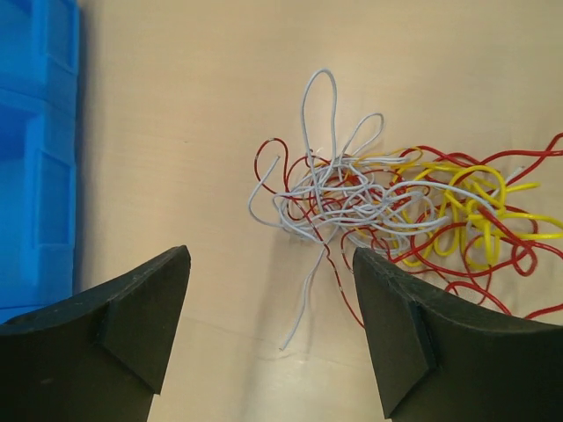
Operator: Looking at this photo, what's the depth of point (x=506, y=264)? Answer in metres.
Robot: I'd estimate 0.221 m.
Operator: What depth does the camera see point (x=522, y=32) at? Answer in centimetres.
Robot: Roughly 24.9 cm from the viewpoint.
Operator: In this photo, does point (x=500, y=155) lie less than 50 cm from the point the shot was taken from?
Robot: Yes
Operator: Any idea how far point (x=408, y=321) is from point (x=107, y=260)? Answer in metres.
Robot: Just about 0.264 m.
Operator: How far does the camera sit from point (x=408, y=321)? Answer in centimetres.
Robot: Estimated at 8.5 cm.
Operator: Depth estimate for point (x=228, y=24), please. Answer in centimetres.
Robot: 29.9 cm or so.
